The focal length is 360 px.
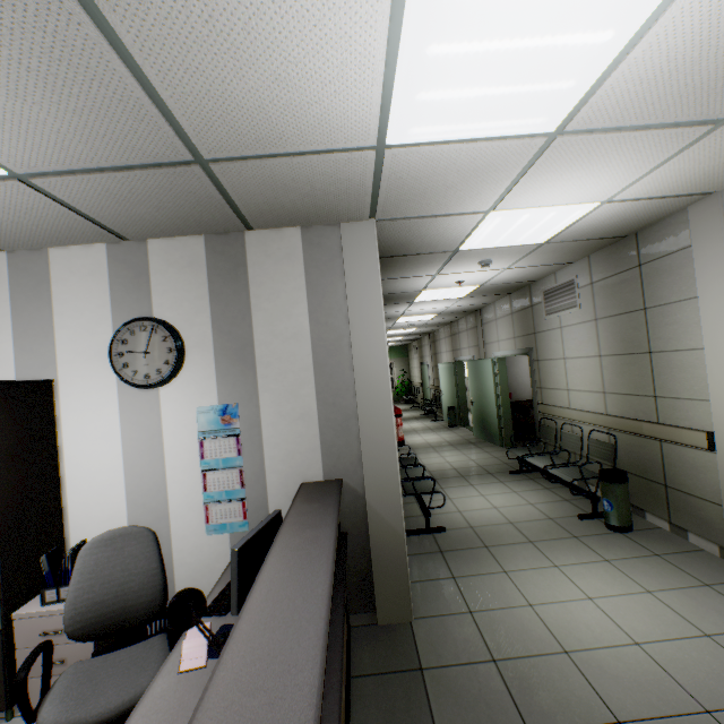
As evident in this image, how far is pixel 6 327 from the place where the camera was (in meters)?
2.95

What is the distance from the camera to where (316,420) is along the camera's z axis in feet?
9.79

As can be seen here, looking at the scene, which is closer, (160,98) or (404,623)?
(160,98)

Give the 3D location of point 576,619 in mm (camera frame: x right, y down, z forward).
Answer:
(1646, 1976, 2779)

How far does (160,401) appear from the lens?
116 inches

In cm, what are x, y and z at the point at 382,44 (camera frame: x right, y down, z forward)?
(8, -122, 139)

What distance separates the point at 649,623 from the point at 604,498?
163cm

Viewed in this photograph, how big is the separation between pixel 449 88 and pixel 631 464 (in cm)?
472

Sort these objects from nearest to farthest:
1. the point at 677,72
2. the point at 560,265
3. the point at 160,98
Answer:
the point at 160,98
the point at 677,72
the point at 560,265

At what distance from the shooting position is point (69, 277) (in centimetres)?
297

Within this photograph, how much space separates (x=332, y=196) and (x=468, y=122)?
1.01 meters

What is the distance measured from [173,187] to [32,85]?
823mm

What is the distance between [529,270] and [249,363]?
438 cm

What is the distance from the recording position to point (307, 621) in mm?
1261

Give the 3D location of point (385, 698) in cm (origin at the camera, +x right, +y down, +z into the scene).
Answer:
(15, 211, 227)

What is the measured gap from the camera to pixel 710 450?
11.0ft

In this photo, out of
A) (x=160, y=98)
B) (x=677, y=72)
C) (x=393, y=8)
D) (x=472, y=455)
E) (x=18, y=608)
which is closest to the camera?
(x=393, y=8)

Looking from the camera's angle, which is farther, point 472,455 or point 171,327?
point 472,455

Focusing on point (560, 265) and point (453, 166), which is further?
point (560, 265)

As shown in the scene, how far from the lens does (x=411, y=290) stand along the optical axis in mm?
5922

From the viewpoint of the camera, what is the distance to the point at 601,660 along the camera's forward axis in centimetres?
240

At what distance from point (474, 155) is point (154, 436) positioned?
3.11 metres

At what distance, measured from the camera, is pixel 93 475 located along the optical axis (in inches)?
115
